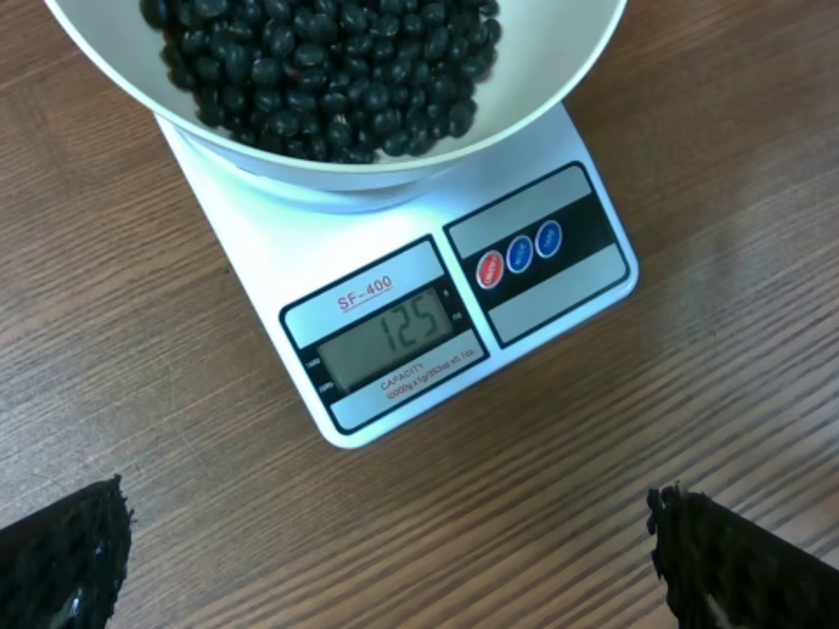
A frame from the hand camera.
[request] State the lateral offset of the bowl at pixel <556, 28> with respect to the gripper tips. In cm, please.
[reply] I'd say 5.0 centimeters to the right.
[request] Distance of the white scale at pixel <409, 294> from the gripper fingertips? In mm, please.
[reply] approx 136 millimeters
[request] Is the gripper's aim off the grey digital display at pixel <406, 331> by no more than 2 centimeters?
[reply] no
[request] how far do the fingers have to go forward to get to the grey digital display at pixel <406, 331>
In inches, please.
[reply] 5.1 inches along the approach axis.
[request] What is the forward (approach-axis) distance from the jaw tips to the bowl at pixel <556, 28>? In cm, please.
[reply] About 13.7 centimeters.
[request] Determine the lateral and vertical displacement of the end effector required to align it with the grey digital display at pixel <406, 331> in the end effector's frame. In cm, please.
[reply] The gripper should go 0.1 centimeters to the right and 3.2 centimeters down.
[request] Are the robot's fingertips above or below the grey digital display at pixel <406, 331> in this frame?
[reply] In the frame, the robot's fingertips are below the grey digital display at pixel <406, 331>.
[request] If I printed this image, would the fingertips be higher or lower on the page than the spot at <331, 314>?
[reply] In the image, the fingertips appear lower than the spot at <331, 314>.
